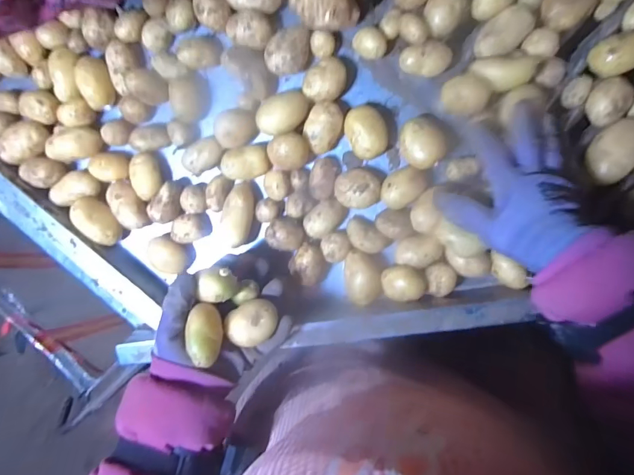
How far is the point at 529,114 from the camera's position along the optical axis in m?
0.397

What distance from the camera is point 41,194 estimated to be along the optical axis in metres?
0.488

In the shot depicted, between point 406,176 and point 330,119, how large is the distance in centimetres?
9.7

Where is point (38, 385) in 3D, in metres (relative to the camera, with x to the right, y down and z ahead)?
(-0.905, 0.481, 1.411)

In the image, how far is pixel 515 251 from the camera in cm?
34.5

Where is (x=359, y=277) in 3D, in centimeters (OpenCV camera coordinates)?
(4.4, 4.1, 44.8)

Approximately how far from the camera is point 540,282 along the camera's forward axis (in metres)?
0.334

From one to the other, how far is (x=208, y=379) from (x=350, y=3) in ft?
1.261

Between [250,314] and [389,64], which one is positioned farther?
[389,64]

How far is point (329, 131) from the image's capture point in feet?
1.455

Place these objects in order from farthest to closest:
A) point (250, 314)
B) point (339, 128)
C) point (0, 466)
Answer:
1. point (0, 466)
2. point (339, 128)
3. point (250, 314)

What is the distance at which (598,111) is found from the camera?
1.361 feet

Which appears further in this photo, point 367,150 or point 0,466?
point 0,466

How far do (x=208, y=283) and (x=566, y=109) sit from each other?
15.58 inches

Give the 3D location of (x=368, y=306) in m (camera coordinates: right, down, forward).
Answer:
(0.055, 0.074, 0.465)

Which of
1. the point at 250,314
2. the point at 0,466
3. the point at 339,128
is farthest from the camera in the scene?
the point at 0,466

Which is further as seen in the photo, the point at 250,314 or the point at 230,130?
the point at 230,130

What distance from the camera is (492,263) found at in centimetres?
44.4

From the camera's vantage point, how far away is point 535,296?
339 millimetres

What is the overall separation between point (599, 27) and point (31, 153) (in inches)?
24.23

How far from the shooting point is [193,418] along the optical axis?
37.7 centimetres

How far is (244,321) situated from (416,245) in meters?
0.187

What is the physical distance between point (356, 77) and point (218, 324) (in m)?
0.288
